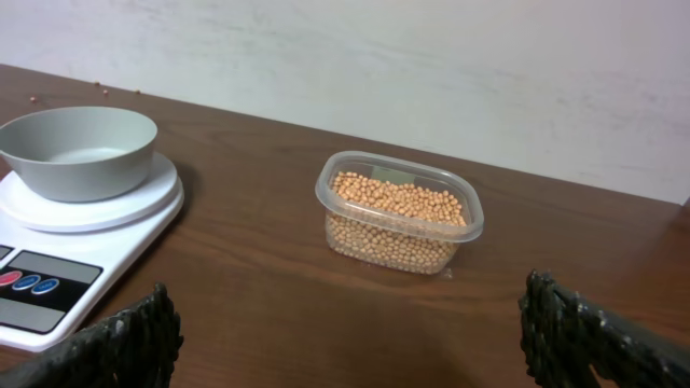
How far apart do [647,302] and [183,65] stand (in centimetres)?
70.7

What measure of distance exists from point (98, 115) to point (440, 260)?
368 millimetres

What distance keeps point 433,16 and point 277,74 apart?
25.7 centimetres

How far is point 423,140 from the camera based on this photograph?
1.991ft

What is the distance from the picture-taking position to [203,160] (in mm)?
462

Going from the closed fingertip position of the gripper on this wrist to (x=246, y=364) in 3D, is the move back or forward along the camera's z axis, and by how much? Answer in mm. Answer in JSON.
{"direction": "forward", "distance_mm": 148}

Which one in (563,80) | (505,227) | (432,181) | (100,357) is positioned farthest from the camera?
(563,80)

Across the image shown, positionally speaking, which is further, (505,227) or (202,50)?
(202,50)

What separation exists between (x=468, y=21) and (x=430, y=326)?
0.43 m

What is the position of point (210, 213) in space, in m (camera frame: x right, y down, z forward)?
(-0.140, 0.023, 0.372)

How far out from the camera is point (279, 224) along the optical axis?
0.38 meters

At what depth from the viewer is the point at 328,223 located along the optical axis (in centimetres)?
33.8

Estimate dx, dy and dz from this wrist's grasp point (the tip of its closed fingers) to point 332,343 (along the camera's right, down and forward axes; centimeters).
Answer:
(-0.7, 8.1, 17.2)

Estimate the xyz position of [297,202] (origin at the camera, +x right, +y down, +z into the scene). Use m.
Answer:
(-0.053, 0.012, 0.415)

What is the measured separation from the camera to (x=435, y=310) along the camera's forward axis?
0.31 metres

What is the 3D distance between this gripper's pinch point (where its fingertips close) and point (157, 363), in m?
0.05

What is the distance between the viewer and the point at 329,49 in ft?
1.78

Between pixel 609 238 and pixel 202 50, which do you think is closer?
pixel 609 238

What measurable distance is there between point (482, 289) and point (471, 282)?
0.038 feet

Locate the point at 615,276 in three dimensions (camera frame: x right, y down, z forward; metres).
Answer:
(0.311, 0.096, 0.395)

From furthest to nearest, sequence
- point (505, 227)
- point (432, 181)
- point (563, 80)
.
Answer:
point (563, 80), point (505, 227), point (432, 181)

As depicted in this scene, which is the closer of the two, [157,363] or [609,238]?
[157,363]

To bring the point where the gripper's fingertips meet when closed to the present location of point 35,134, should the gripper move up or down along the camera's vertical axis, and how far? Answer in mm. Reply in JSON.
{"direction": "up", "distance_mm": 88}

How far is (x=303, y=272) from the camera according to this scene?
32.5 cm

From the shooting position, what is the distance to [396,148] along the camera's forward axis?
23.64 inches

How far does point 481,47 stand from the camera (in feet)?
1.71

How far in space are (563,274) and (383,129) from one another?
0.34 m
